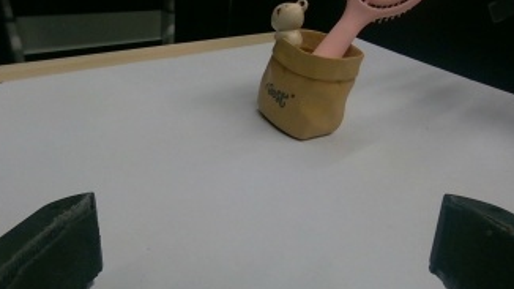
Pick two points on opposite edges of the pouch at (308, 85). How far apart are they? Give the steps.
Actual size ~ 7.6 cm
Opposite edges: (265, 71), (346, 98)
Size in the image = sqrt((346 - 265)**2 + (98 - 71)**2) = 85 px
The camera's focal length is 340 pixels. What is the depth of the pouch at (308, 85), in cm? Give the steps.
Depth = focal length * actual size / size in the image = 340 * 7.6 / 85 = 30.4 cm
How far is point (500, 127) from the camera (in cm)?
42.0
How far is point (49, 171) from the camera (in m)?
0.237
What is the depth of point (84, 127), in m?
0.285
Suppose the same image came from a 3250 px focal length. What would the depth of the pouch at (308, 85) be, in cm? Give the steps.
Depth = focal length * actual size / size in the image = 3250 * 7.6 / 85 = 290.6 cm
